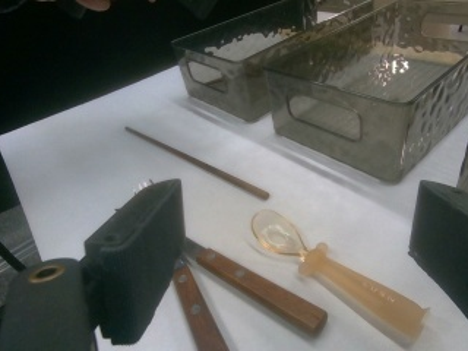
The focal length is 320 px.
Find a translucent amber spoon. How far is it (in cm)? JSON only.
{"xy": [383, 307], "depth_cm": 17.9}
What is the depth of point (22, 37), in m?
0.922
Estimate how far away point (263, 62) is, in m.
0.351
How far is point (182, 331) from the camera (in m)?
0.198
